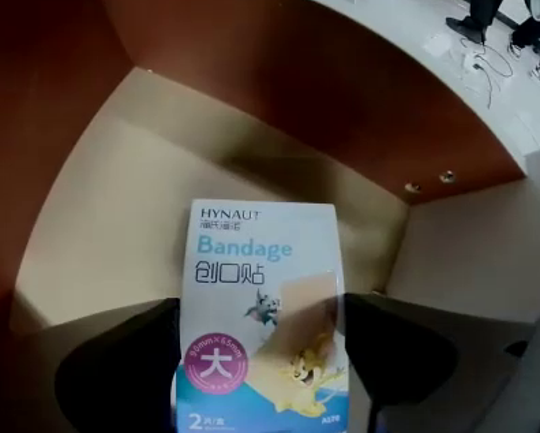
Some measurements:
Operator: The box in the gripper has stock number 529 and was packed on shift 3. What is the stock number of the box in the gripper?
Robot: 529
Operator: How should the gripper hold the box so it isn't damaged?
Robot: Grip it gently by its sides so the thin cardboard isn't crushed.
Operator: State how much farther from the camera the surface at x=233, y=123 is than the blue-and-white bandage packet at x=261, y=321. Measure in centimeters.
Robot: Seen from the camera, the surface at x=233, y=123 lies further off than the blue-and-white bandage packet at x=261, y=321 by about 4.4 centimetres.
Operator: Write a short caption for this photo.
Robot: Gripper holding a bandage box
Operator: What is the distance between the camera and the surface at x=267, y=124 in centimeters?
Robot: The distance between the camera and the surface at x=267, y=124 comes out to 14.9 centimetres.
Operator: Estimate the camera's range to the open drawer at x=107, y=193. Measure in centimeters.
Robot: The open drawer at x=107, y=193 has a depth from the camera of 13.3 centimetres.
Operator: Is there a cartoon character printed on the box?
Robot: Yes, there is.
